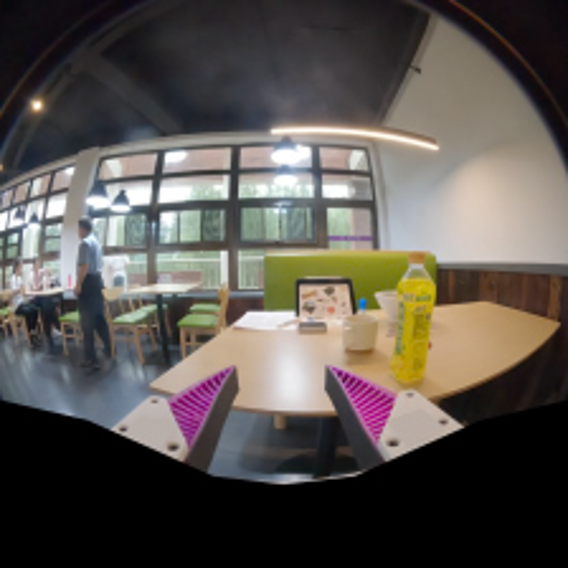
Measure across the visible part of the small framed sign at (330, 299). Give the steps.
True span ≈ 23.6 cm
Edges: (297, 299), (353, 299)
Apparent span = 353 - 297 = 56 px
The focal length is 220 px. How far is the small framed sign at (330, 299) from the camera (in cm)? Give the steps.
Distance = focal length · true span / apparent span = 220 · 23.6 / 56 = 92.7 cm
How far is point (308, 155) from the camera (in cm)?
315.9
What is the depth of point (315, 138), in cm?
292.7
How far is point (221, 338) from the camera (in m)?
0.59
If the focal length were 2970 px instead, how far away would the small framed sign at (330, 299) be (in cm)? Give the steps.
Distance = focal length · true span / apparent span = 2970 · 23.6 / 56 = 1251.6 cm
